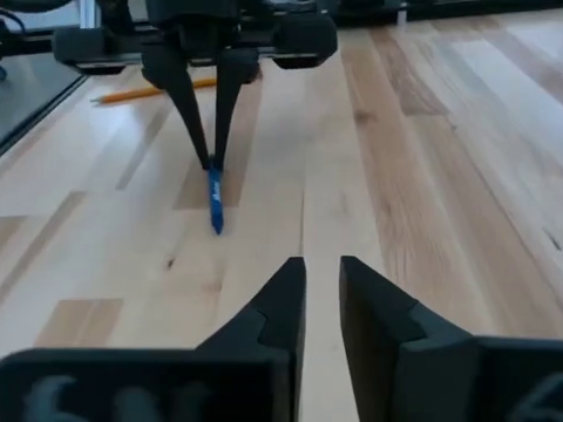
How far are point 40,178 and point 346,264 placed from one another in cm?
30.0

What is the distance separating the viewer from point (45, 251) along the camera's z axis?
0.238 metres

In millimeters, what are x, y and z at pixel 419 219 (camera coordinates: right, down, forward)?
(83, 5, 230)

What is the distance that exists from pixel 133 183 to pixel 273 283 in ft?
0.772

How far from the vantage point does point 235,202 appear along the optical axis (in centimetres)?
26.0

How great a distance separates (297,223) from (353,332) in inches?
5.82

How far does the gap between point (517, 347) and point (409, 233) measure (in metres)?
0.191

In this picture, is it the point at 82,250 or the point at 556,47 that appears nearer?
the point at 82,250

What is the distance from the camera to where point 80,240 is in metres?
0.243

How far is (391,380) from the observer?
0.225 feet

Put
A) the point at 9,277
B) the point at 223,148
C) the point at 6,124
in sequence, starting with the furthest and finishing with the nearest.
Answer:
1. the point at 6,124
2. the point at 223,148
3. the point at 9,277

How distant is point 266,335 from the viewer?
6.3cm

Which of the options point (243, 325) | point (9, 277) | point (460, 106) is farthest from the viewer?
point (460, 106)

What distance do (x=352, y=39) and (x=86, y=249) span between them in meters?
0.430

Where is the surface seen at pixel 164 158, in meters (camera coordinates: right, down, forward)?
(-0.096, -0.043, 0.314)

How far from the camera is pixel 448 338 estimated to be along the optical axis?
60mm

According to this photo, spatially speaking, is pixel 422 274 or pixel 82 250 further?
pixel 82 250

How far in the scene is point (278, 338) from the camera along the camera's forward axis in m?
0.062

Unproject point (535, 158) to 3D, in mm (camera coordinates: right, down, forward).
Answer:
(179, -37, 266)

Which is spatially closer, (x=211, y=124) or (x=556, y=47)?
(x=211, y=124)

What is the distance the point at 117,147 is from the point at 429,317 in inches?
12.93

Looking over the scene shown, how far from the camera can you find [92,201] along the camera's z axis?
0.908ft

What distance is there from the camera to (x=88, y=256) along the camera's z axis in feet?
0.761
